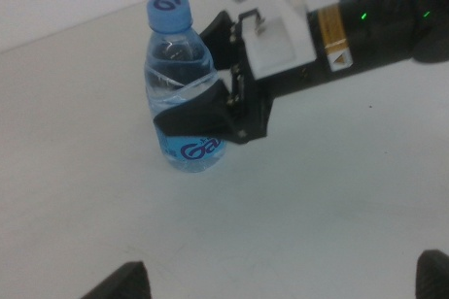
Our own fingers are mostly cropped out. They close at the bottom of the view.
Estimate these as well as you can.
Operator: Could you tell me the side and height adjustment to line the gripper up with the bottle at pixel column 180, row 71? (in inches)
Robot: 3.0 left and 1.0 up
Operator: Please report the distance between the lens and the bottle at pixel column 180, row 71. (in inches)
Robot: 13.3
